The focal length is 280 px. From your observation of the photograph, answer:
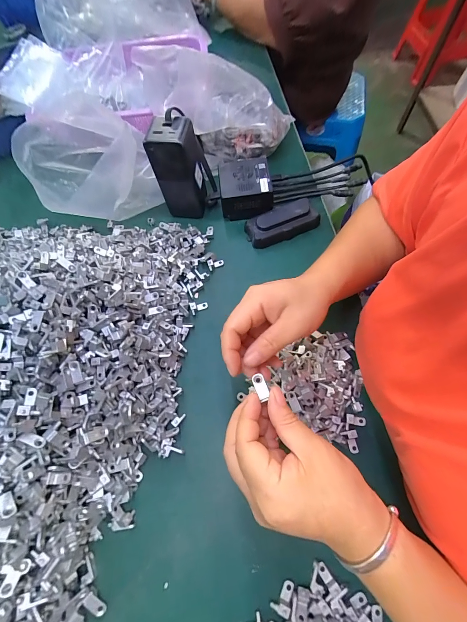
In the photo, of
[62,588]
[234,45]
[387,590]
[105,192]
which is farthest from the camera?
[234,45]

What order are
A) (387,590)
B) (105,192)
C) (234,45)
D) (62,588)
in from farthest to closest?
(234,45)
(105,192)
(62,588)
(387,590)

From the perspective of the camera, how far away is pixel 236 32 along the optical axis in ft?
1.88

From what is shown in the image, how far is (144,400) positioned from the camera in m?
0.31

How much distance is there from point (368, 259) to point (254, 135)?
0.27 meters

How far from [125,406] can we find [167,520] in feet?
0.42

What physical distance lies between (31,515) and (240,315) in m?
0.26

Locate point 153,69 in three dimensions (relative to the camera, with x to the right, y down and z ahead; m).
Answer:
(-0.129, -0.387, 0.445)

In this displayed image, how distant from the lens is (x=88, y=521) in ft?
0.89

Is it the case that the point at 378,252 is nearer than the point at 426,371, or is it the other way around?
the point at 426,371

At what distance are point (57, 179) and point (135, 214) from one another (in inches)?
4.37

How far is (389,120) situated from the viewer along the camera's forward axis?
1412mm

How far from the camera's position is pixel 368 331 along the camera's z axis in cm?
27.0

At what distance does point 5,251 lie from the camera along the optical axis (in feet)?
1.41

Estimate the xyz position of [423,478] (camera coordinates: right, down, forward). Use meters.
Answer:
(0.144, 0.128, 0.211)

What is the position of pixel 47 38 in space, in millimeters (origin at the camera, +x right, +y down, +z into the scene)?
(-398, -585, 595)

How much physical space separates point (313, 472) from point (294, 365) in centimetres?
14.2

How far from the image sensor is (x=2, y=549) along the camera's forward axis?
0.23m

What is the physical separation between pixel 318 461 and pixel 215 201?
0.39 metres

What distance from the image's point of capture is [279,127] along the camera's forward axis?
440 millimetres

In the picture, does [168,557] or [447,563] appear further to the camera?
[168,557]

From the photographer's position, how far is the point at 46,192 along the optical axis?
15.21 inches
